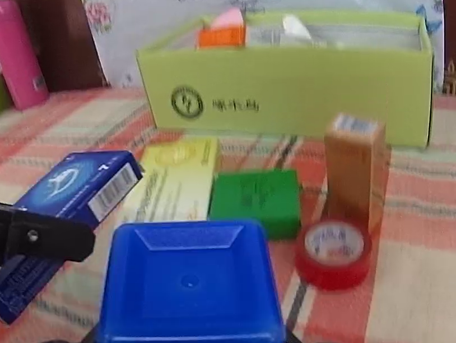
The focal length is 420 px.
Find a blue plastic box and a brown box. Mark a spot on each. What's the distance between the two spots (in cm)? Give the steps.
Blue plastic box: pixel (190, 341), depth ≈ 9.9 cm
Brown box: pixel (355, 143), depth ≈ 21.1 cm
Difference in the image plane ≈ 11.5 cm
Depth difference = 21.1 - 9.9 = 11.2 cm
Straight-line distance = √(difference in the image plane² + depth difference²) = √(11.5² + 11.2²) = 16.1 cm
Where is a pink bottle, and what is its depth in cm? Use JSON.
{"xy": [3, 21], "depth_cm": 54.7}
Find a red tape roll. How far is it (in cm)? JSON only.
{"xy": [333, 249], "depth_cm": 22.9}
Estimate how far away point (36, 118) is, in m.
0.558
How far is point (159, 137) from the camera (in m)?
0.420
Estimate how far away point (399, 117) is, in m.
0.306
